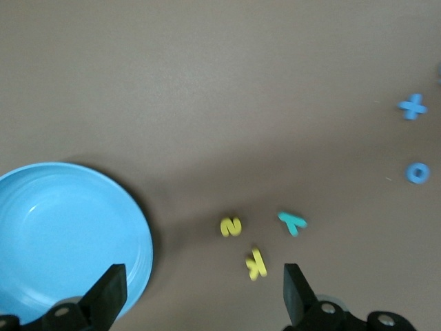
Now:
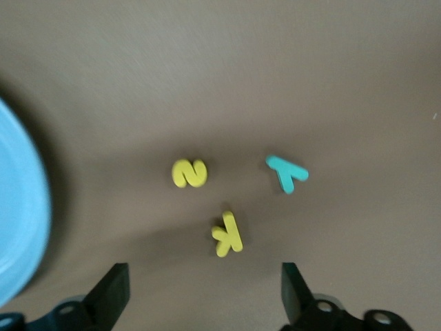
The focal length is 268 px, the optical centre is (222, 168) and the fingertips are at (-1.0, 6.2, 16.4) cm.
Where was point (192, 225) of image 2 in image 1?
[233, 260]
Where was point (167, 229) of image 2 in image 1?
[217, 263]
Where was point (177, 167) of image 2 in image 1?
[223, 223]
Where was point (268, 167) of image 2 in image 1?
[280, 220]
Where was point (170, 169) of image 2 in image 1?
[219, 225]
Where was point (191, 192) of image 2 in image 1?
[232, 239]
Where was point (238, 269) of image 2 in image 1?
[265, 288]
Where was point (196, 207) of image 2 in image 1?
[235, 248]
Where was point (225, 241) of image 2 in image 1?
[255, 270]
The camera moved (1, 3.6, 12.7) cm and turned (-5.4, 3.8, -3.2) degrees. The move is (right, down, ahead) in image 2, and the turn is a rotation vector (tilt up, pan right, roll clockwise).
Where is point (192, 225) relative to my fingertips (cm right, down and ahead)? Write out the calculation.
Same point in image 1: (233, 260)
Lens distortion: small
Without the rotation = (233, 260) rotated by (5.4, -3.8, 3.2) degrees = (211, 233)
Parallax in x = 211 - 192 = 19 px
Pixels from centre = 211 - 222 = -11 px
Depth = (focal length · move right - pixels from centre · move ahead) / parallax = (268 · 1 - (-11) · 12.7) / 19 = (268 - (-139.7)) / 19 = 407.7 / 19 = 21.5 cm
Right of the camera = (x - centre x) · depth / focal length = (192 - 222) · 21.5 / 268 = -2.4 cm
Down from the camera = (y - centre y) · depth / focal length = (225 - 168) · 21.5 / 268 = 4.6 cm
Offset = (right, down, depth) - fingertips = (-2.4, 4.6, 21.5) - (-1.0, 6.2, 16.4) = (-1.4, -1.6, 5.1) cm
Between the fingers? no
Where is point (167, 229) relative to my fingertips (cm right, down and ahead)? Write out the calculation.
Same point in image 1: (217, 263)
Lens distortion: small
Without the rotation = (217, 263) rotated by (5.4, -3.8, 3.2) degrees = (195, 235)
Parallax in x = 195 - 167 = 28 px
Pixels from centre = 195 - 222 = -27 px
Depth = (focal length · move right - pixels from centre · move ahead) / parallax = (268 · 1 - (-27) · 12.7) / 28 = (268 - (-342.9)) / 28 = 610.9 / 28 = 21.8 cm
Right of the camera = (x - centre x) · depth / focal length = (167 - 222) · 21.8 / 268 = -4.5 cm
Down from the camera = (y - centre y) · depth / focal length = (229 - 168) · 21.8 / 268 = 5.0 cm
Offset = (right, down, depth) - fingertips = (-4.5, 5.0, 21.8) - (-1.0, 6.2, 16.4) = (-3.5, -1.2, 5.4) cm
Between the fingers? no
